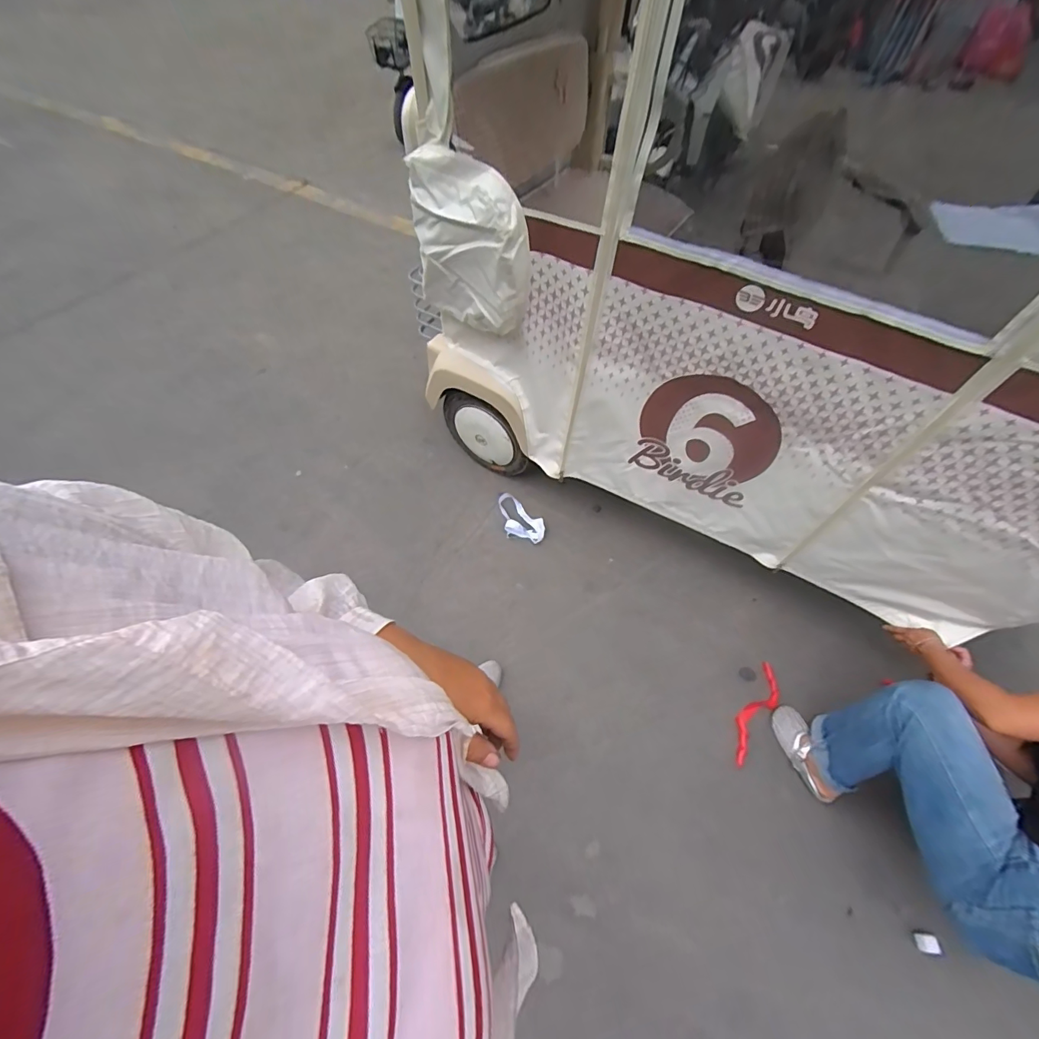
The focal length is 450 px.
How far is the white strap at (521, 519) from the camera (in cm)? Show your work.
Edge pixels: (497, 501), (544, 538)
Actual size: about 21.9 cm
Size in pixels = sqrt((544 - 497)^2 + (538 - 501)^2) = 60 px
Depth = focal length * actual size / size in pixels = 450 * 21.9 / 60 = 164.2 cm
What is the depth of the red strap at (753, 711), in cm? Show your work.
Edge pixels: (766, 662), (738, 767)
Actual size: about 31.8 cm
Size in pixels = sqrt((766 - 738)^2 + (767 - 662)^2) = 109 px
Depth = focal length * actual size / size in pixels = 450 * 31.8 / 109 = 131.3 cm
